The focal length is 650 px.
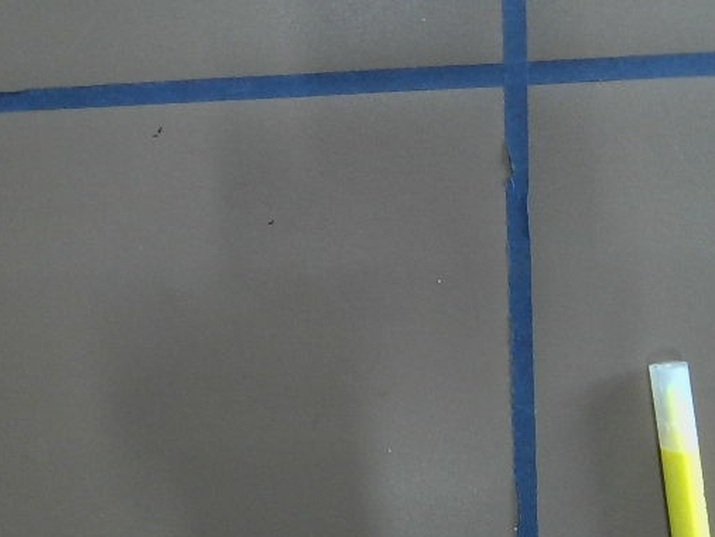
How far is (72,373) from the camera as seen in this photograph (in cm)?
30.3

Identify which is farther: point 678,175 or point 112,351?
point 112,351

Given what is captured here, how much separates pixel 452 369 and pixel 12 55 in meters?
0.245

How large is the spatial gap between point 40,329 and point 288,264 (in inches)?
4.69

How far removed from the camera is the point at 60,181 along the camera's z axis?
0.984 feet

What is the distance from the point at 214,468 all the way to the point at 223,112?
16.1 centimetres

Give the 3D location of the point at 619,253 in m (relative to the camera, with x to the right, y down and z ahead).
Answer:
(0.114, -0.006, 0.283)

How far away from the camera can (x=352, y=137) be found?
290mm

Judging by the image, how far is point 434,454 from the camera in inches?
11.50

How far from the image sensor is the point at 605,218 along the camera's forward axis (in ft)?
0.928

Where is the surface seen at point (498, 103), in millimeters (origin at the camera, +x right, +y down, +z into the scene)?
(61, -72, 285)

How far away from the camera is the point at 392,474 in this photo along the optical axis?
0.964 ft

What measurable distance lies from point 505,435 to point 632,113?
0.497ft

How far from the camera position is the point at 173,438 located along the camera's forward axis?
0.300 meters

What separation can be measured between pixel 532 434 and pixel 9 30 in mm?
298

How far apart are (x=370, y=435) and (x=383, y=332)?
4.7cm

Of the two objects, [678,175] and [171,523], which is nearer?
[678,175]

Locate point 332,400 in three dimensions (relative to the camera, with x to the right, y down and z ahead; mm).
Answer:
(-11, 60, 295)

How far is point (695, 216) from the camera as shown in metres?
0.280

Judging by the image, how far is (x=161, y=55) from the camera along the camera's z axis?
294 millimetres
